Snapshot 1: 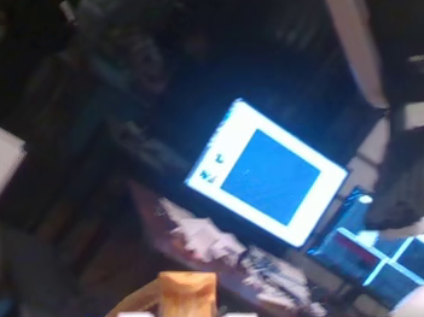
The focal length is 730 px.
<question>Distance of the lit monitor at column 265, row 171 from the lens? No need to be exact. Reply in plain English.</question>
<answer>The image puts the lit monitor at column 265, row 171 at a depth of 225 cm.</answer>
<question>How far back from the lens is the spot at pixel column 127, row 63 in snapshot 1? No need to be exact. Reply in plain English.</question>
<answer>Relative to the camera, the spot at pixel column 127, row 63 in snapshot 1 sits at a depth of 280 cm.</answer>
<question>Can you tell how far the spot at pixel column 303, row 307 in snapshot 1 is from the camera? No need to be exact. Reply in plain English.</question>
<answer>The distance between the camera and the spot at pixel column 303, row 307 in snapshot 1 comes out to 202 cm.</answer>
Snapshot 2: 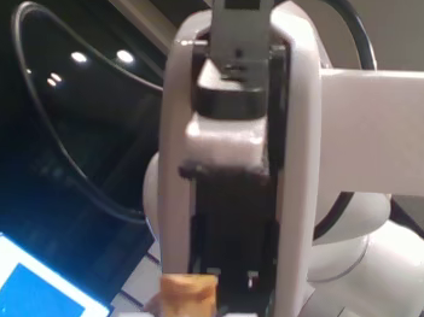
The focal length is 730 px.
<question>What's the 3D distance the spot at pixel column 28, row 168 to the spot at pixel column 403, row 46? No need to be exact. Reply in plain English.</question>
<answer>Taking depth into account, the spot at pixel column 28, row 168 and the spot at pixel column 403, row 46 are 151 cm apart.</answer>
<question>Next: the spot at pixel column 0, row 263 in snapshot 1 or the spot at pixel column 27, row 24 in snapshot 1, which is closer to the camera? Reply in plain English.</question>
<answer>In the comparison between the spot at pixel column 0, row 263 in snapshot 1 and the spot at pixel column 27, row 24 in snapshot 1, the closer to the camera is the spot at pixel column 0, row 263 in snapshot 1.</answer>
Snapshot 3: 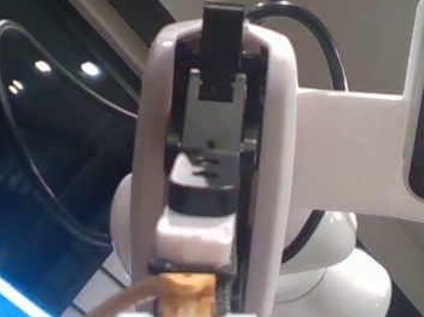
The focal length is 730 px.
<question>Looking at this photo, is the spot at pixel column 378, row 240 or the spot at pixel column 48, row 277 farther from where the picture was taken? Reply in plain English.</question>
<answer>Measured from the camera, the farther of the spot at pixel column 378, row 240 and the spot at pixel column 48, row 277 is the spot at pixel column 378, row 240.</answer>
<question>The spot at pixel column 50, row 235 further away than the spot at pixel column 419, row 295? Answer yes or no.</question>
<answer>no</answer>
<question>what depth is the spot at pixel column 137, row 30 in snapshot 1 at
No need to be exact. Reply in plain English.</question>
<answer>The spot at pixel column 137, row 30 in snapshot 1 has a depth from the camera of 279 cm.</answer>
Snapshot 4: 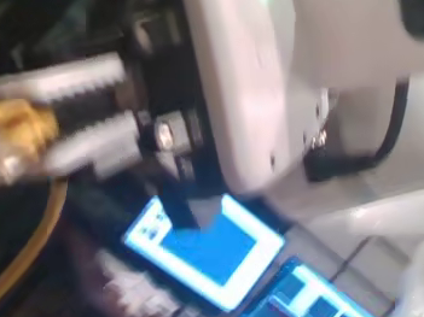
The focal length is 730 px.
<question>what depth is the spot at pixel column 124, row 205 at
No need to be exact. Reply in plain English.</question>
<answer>In camera coordinates, the spot at pixel column 124, row 205 has a depth of 235 cm.</answer>
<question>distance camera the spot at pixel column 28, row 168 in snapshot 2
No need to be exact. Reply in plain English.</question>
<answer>The distance between the camera and the spot at pixel column 28, row 168 in snapshot 2 comes out to 294 cm.</answer>
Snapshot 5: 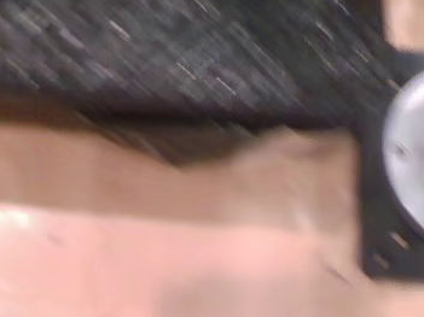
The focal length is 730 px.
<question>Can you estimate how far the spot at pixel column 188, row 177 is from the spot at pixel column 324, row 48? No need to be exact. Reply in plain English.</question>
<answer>The straight-line distance between the spot at pixel column 324, row 48 and the spot at pixel column 188, row 177 is 11 cm.</answer>
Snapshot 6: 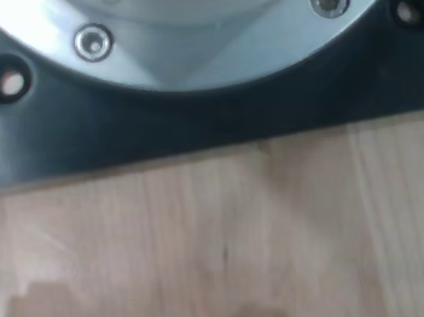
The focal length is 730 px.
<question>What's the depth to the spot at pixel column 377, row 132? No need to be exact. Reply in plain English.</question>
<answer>From the viewpoint of this photo, the spot at pixel column 377, row 132 is 18 cm away.</answer>
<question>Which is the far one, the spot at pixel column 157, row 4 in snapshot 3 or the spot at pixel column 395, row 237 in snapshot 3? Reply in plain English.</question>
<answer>Comparing the spot at pixel column 157, row 4 in snapshot 3 with the spot at pixel column 395, row 237 in snapshot 3, the object at greater depth is the spot at pixel column 395, row 237 in snapshot 3.</answer>
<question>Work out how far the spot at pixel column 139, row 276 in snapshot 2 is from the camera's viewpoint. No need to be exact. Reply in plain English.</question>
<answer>The spot at pixel column 139, row 276 in snapshot 2 appears at a camera distance of 289 cm.</answer>
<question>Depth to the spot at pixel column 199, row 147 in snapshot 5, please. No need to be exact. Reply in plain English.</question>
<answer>Relative to the camera, the spot at pixel column 199, row 147 in snapshot 5 sits at a depth of 40 cm.</answer>
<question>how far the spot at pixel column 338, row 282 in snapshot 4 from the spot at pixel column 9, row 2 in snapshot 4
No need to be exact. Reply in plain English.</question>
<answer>From the spot at pixel column 338, row 282 in snapshot 4 to the spot at pixel column 9, row 2 in snapshot 4 it is 151 cm.</answer>
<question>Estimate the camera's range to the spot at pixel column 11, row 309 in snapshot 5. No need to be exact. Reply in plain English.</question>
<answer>Looking through the camera, the spot at pixel column 11, row 309 in snapshot 5 is about 37 cm away.</answer>
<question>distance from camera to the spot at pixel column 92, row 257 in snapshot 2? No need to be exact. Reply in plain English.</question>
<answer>Relative to the camera, the spot at pixel column 92, row 257 in snapshot 2 sits at a depth of 297 cm.</answer>
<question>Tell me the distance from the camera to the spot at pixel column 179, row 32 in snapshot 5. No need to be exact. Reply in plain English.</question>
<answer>Looking through the camera, the spot at pixel column 179, row 32 in snapshot 5 is about 33 cm away.</answer>
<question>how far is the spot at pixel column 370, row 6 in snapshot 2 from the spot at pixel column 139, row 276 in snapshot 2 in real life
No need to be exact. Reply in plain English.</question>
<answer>A straight line from the spot at pixel column 139, row 276 in snapshot 2 to the spot at pixel column 370, row 6 in snapshot 2 would be 134 cm long.</answer>
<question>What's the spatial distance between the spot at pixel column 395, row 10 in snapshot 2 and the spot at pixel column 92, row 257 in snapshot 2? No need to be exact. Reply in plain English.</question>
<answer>As the crow flies, the spot at pixel column 395, row 10 in snapshot 2 to the spot at pixel column 92, row 257 in snapshot 2 is 150 cm.</answer>
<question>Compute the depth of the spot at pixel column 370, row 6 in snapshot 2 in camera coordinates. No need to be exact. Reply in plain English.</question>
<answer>From the lens, the spot at pixel column 370, row 6 in snapshot 2 is about 258 cm away.</answer>
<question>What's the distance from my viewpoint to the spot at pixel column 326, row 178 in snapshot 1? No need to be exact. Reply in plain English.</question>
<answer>The camera is separated from the spot at pixel column 326, row 178 in snapshot 1 by 227 cm.</answer>
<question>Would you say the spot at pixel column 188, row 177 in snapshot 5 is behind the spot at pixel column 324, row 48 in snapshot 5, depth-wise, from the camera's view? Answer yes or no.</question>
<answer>yes</answer>
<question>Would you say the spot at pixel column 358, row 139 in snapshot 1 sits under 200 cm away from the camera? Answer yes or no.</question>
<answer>no</answer>
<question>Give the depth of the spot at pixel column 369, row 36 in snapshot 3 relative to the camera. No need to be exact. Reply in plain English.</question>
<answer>Judging by eye, the spot at pixel column 369, row 36 in snapshot 3 is 253 cm from the camera.</answer>
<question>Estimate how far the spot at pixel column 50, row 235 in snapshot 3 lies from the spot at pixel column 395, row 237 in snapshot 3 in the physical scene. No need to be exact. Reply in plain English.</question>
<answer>As the crow flies, the spot at pixel column 395, row 237 in snapshot 3 to the spot at pixel column 50, row 235 in snapshot 3 is 161 cm.</answer>
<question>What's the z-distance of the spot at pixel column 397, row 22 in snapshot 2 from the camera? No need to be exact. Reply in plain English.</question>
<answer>The distance between the camera and the spot at pixel column 397, row 22 in snapshot 2 comes out to 257 cm.</answer>
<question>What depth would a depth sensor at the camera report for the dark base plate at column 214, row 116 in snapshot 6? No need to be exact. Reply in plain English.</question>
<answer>The z-distance from the camera to the dark base plate at column 214, row 116 in snapshot 6 is 16 cm.</answer>
